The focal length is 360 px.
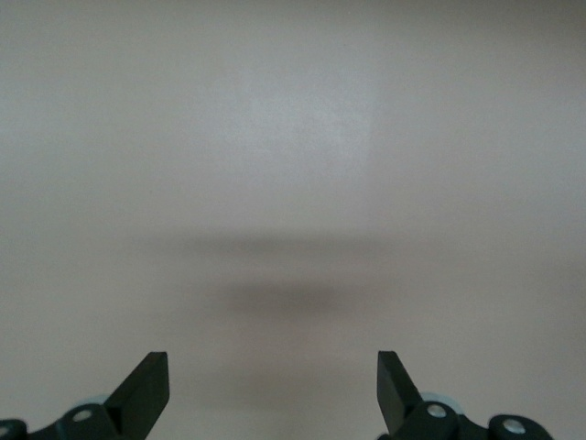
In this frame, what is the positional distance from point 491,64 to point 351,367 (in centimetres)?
49.4

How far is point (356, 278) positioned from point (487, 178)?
0.24 meters

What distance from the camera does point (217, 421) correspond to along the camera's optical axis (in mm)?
575

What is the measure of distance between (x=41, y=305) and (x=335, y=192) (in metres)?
0.48

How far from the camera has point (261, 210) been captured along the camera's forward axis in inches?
20.69

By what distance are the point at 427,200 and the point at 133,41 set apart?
18.71 inches

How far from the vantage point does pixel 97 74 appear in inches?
19.50

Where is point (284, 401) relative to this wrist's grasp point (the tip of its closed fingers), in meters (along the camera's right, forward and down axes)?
(-0.008, 0.407, 0.225)

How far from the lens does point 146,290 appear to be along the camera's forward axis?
21.35 inches

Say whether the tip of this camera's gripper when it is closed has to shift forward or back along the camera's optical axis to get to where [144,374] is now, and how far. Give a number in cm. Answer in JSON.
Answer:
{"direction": "back", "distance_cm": 3.4}

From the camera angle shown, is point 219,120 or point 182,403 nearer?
point 219,120

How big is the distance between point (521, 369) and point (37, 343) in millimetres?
770

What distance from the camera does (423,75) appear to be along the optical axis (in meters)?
0.50

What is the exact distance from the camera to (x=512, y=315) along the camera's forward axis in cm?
55.2

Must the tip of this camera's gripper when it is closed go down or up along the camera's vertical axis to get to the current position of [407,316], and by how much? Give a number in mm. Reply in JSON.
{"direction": "down", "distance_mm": 82}

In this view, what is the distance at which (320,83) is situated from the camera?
49.9 cm

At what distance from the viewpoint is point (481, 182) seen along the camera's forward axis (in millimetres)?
522

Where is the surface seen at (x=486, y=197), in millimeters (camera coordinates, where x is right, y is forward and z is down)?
(284, 525, -39)

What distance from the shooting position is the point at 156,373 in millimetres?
138

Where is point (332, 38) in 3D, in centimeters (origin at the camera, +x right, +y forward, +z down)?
(5.1, 49.1, -25.7)

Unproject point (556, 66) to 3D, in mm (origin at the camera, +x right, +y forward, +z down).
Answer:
(368, 498, -223)

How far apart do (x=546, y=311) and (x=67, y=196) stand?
0.75 metres

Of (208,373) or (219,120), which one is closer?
(219,120)

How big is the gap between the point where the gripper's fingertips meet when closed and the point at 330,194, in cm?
37.8
